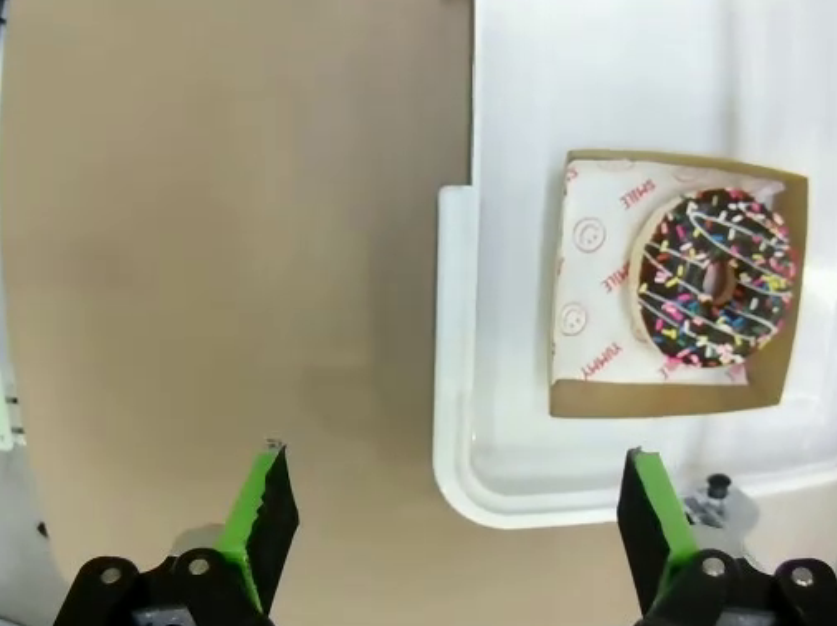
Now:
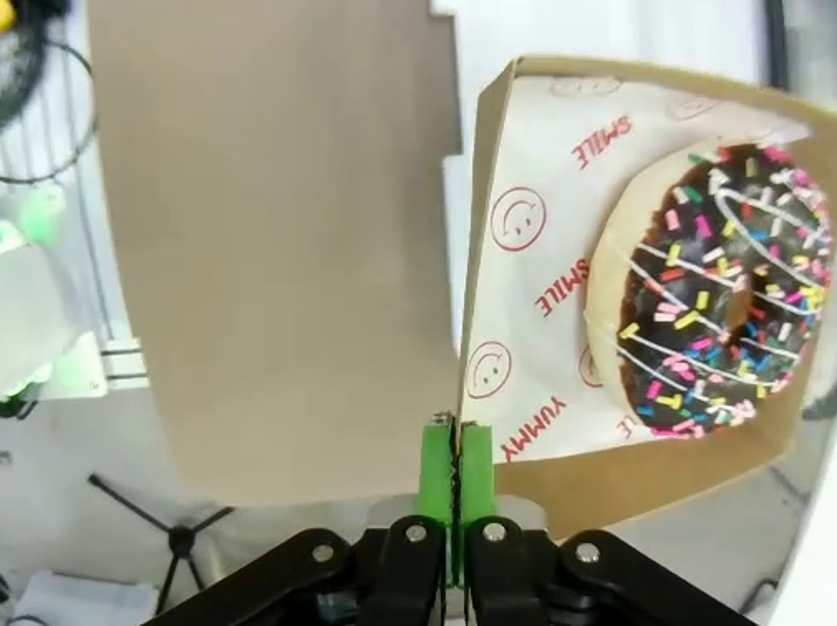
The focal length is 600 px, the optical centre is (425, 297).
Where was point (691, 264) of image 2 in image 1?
moved
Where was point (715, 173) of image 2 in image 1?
moved
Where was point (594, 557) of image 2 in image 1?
on the gripper
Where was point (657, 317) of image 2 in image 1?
moved
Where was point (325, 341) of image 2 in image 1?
[251, 433]
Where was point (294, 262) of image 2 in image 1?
[217, 317]
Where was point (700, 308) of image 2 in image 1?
moved
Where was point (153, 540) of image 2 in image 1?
hidden
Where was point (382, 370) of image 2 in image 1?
[326, 481]
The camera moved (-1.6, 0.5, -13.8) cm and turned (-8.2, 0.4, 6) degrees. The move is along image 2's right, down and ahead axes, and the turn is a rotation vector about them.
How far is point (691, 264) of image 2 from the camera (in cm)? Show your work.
Same point in image 1: it moved, so can't triangulate
Depth by eye ~ 14.6 cm
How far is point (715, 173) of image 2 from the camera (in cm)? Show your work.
Same point in image 1: it moved, so can't triangulate
Depth by eye ~ 14.3 cm
